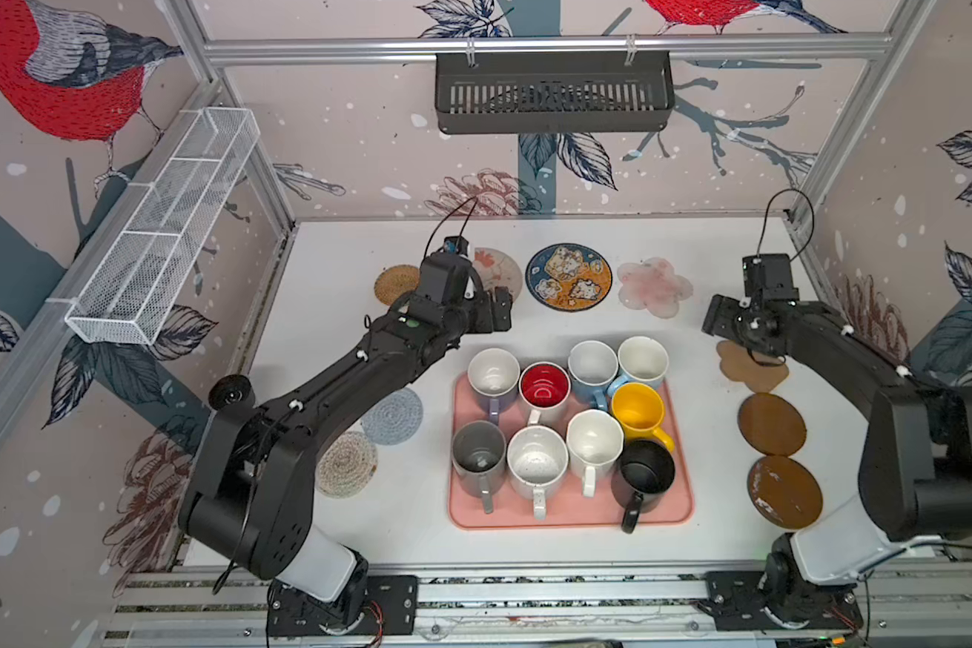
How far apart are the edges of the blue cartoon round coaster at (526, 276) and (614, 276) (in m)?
0.183
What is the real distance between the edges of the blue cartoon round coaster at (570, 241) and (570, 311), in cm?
17.3
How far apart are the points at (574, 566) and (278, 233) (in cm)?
94.8
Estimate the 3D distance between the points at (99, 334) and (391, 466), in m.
0.449
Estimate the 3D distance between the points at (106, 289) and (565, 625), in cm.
75.3
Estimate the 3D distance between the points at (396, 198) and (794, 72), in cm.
84.9
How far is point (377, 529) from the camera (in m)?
0.819
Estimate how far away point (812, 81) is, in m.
1.014
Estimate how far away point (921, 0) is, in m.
0.870
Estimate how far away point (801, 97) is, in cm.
104.8
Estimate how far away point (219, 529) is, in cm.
44.7
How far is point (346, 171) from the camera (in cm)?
118.2
